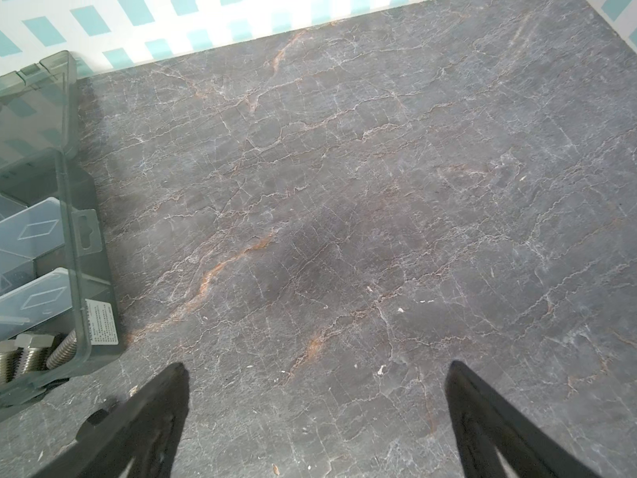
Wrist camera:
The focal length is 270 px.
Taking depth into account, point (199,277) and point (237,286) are 38 mm apart.
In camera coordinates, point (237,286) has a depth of 245 mm.
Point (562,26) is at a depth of 325 mm.
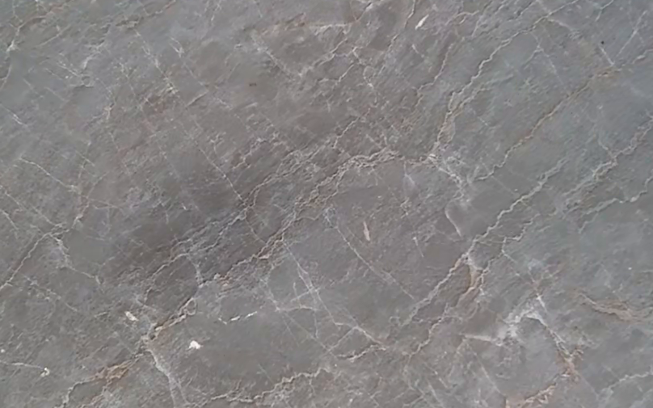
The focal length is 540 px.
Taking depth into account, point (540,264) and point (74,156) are 209 mm apart.
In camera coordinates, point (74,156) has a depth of 237 mm.
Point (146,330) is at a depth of 219 mm.
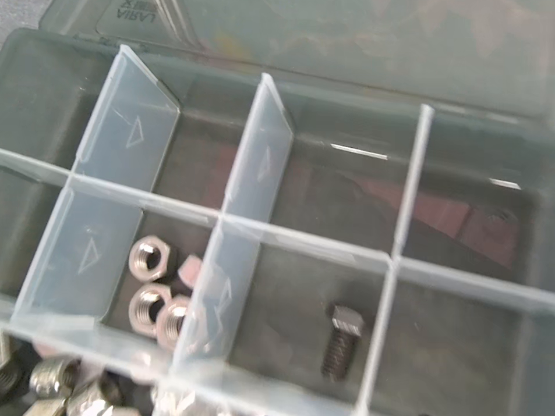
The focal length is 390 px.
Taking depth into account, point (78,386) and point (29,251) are 85 mm apart.
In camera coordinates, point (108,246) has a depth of 220 mm.
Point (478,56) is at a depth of 215 mm.
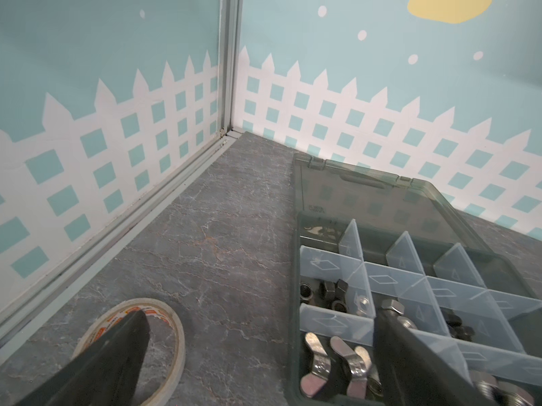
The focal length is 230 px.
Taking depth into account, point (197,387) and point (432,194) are 512 mm apart.
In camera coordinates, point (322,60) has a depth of 454 mm.
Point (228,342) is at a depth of 237 mm.
